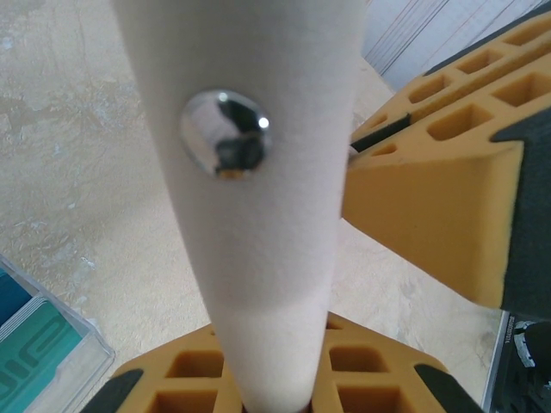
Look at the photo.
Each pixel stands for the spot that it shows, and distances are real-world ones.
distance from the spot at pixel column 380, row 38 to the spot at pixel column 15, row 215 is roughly 631mm
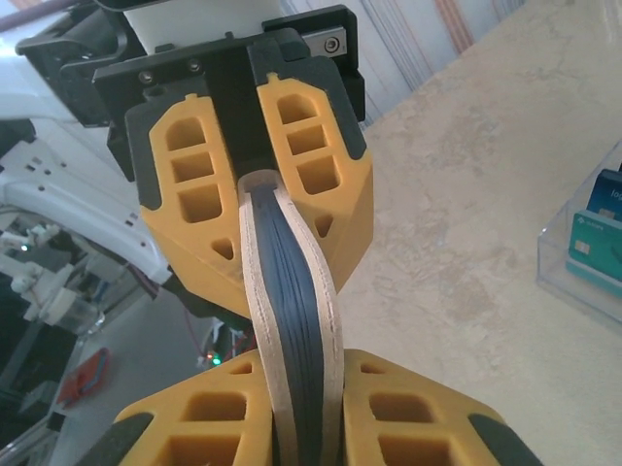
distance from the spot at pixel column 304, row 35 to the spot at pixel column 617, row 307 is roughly 294mm
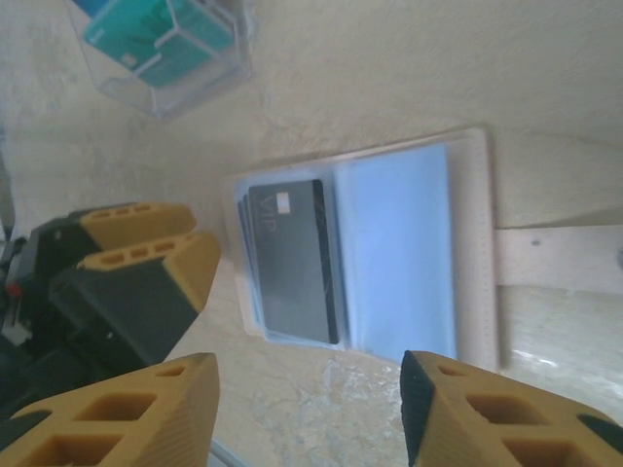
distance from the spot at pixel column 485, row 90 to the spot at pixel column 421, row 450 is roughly 130mm
